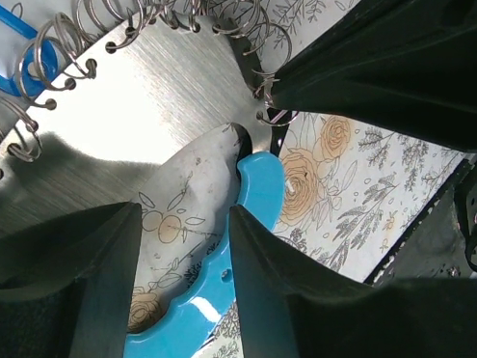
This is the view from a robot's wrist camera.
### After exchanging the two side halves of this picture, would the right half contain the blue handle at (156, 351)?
Yes.

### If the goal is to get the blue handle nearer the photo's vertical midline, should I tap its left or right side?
Left.

